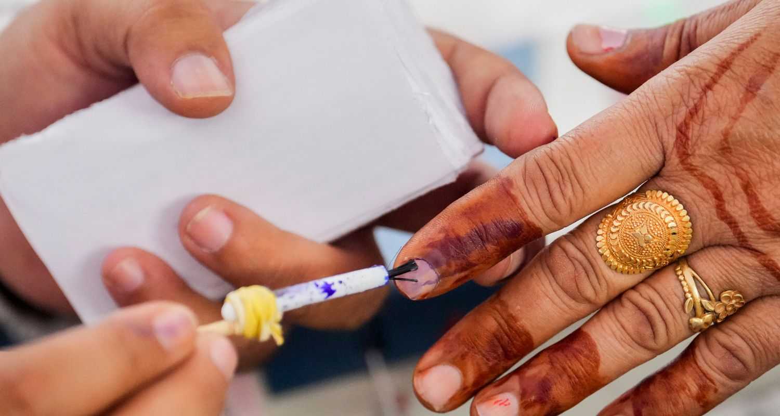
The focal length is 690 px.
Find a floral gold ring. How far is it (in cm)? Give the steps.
Pixel: (644, 233)
Endpoints: (598, 253), (687, 213)
Span in the image = sqrt((687 - 598)^2 + (253 - 213)^2) = 98 px
Real span: about 2.3 cm
Depth = focal length * real span / span in the image = 690 * 2.3 / 98 = 16.2 cm
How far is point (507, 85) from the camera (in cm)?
19.8
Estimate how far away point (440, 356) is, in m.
0.177
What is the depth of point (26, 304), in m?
0.223
